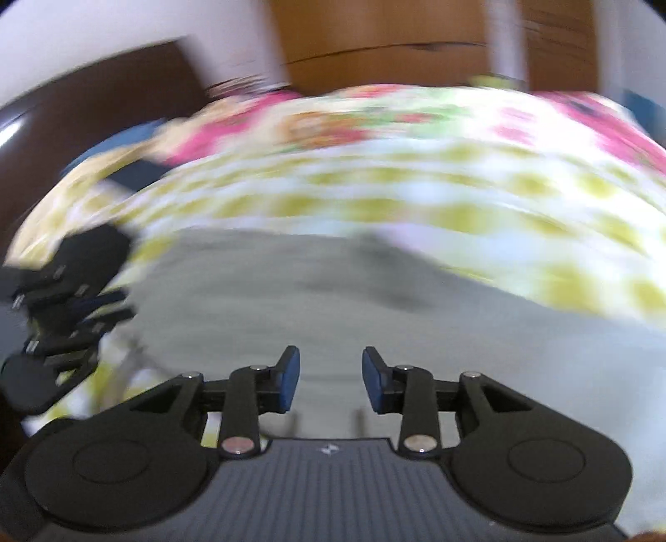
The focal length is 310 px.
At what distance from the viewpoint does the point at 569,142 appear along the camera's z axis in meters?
0.439

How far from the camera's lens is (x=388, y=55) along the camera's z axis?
171.3 centimetres

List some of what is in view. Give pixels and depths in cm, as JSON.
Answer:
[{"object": "flowered sheet", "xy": [416, 175], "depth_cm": 43.9}, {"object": "grey pants", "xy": [291, 284], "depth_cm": 30.7}]

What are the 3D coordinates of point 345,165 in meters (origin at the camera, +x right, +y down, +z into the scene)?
(0.031, -0.198, 0.527)

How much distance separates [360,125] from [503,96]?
500 mm

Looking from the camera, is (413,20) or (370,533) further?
(413,20)

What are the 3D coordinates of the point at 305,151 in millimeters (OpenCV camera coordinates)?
(-52, -285, 662)

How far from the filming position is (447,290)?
264 mm

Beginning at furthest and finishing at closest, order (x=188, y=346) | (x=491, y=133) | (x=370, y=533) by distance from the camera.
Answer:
(x=491, y=133), (x=188, y=346), (x=370, y=533)

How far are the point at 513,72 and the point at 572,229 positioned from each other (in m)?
2.486

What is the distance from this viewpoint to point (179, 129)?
0.962 metres

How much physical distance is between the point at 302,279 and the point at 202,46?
6.163ft

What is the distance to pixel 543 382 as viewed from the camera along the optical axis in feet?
0.543

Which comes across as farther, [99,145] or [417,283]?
[99,145]

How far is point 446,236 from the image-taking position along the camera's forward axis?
31.7 cm

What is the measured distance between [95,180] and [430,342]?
3.104ft

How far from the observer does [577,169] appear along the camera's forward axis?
0.348 metres

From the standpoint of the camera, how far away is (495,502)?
1.37 inches
